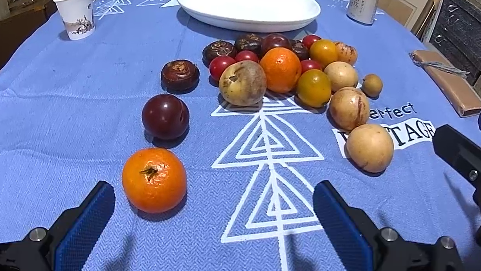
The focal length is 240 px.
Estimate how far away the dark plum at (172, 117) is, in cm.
19.5
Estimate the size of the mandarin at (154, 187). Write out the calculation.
Physical span ≈ 4.4 cm
Edge pixels: (154, 147), (154, 214)
Span in pixels = 214 - 147 = 67 px
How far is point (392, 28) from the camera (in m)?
0.413
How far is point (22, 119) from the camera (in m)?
0.221
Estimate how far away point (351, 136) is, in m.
0.186
